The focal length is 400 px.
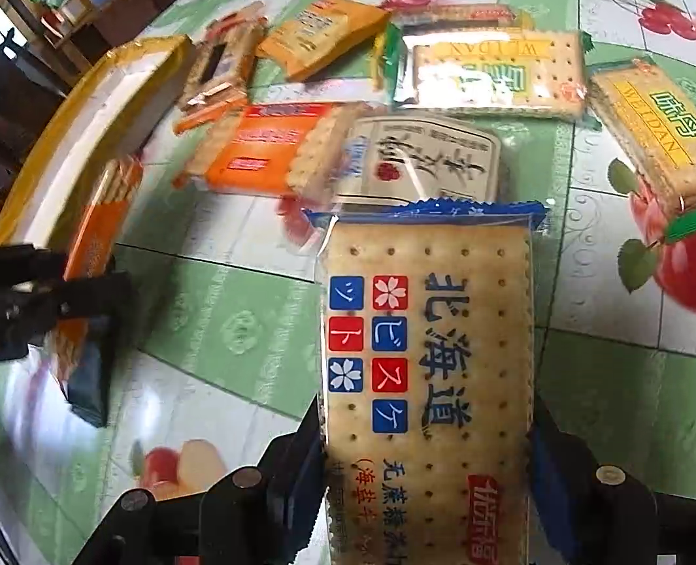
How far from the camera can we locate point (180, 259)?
21.8 cm

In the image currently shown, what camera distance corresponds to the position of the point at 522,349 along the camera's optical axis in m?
0.090

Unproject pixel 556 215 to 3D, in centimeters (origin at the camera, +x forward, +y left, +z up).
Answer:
(15.0, -8.6, 2.9)

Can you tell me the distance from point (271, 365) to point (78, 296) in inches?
3.78

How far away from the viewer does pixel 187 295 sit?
0.671 feet

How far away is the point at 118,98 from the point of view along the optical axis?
36.9cm

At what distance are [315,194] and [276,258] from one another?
36 millimetres

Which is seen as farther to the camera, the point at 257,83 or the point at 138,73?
the point at 138,73

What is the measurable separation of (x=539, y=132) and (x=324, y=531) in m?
0.202

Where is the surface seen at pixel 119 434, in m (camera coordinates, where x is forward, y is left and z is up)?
(0.190, 0.133, -0.082)

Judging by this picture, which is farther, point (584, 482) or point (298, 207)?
point (298, 207)

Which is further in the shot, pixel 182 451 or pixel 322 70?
pixel 322 70

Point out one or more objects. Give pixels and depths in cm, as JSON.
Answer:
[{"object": "loose packs", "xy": [480, 74], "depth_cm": 16.4}, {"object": "blue-trimmed cracker pack", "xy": [427, 400], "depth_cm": 9.0}]

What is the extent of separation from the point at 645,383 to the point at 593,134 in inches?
4.74

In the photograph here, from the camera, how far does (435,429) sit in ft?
0.292

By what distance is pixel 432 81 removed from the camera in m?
0.174

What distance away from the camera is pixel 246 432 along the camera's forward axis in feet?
0.531

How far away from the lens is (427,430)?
0.292 ft
